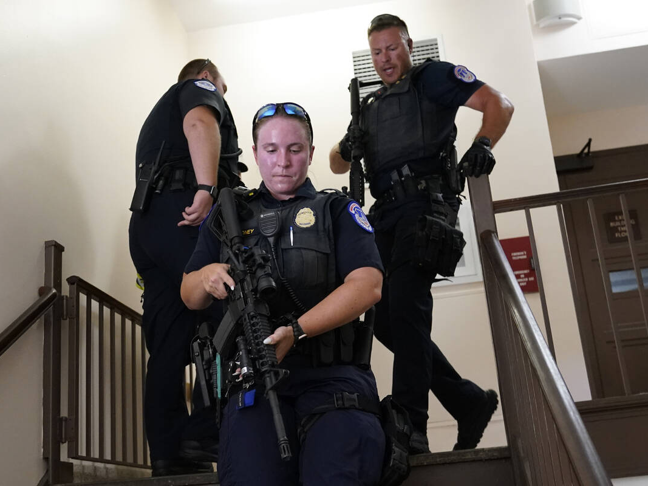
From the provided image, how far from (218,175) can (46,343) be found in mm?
917

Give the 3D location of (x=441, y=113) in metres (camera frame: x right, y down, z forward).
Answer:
(0.45, -0.50, 2.75)

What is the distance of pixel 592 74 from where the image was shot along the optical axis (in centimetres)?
575

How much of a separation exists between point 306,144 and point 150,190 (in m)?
1.09

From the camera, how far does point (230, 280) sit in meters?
1.67

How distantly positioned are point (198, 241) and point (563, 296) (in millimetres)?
3329

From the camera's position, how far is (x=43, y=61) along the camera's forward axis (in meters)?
2.98

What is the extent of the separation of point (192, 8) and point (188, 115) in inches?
106

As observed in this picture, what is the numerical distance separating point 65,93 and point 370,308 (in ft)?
6.58

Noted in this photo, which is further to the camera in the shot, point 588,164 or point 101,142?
point 588,164

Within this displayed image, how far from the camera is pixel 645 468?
2.85 m

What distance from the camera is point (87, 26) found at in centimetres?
347

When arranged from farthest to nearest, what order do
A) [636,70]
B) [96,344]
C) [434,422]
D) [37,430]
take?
[636,70] → [434,422] → [96,344] → [37,430]

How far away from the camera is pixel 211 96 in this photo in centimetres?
281

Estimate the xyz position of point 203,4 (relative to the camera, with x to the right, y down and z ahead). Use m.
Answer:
(-0.85, -1.69, 5.08)

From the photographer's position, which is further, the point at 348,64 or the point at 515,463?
the point at 348,64

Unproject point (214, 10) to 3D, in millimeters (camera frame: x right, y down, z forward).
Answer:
(-786, -1674, 5153)

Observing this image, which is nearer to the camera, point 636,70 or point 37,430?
point 37,430

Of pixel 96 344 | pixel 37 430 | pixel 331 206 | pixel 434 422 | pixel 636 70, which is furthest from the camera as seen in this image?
pixel 636 70

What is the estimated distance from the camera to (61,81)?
314cm

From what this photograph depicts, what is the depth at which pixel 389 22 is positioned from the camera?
2.84m

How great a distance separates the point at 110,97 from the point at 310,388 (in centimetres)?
255

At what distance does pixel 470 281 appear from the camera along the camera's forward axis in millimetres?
4746
